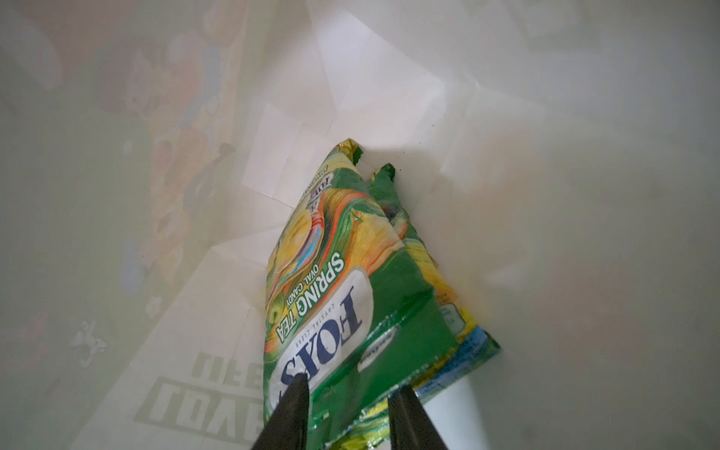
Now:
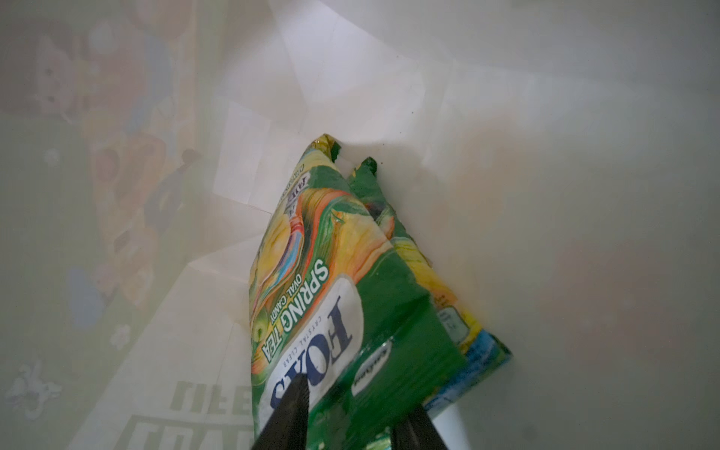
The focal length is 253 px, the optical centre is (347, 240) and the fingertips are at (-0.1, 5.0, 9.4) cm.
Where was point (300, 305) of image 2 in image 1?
[315, 292]
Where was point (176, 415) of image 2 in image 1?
[196, 381]
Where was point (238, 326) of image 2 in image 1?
[254, 309]
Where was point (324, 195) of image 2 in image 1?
[345, 195]
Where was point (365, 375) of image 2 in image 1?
[371, 354]
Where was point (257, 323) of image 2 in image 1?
[273, 307]
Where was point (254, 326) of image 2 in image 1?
[270, 309]
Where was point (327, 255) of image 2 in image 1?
[344, 249]
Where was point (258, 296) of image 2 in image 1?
[276, 282]
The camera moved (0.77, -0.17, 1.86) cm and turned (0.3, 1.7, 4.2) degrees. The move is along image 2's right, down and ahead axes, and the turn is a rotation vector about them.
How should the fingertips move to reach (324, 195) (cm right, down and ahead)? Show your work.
In image 1: (345, 195)
Lens distortion: small, but non-square pixels can throw off triangulation
Depth ≈ 13.5 cm
Right of the camera ≈ -1.3 cm
Down from the camera ≈ -2.2 cm
From the fingertips = (right, down, depth) - fingertips = (-1.3, -2.2, 13.5) - (-0.1, 5.0, 9.4) = (-1.2, -7.2, 4.1) cm
Between the fingers? no
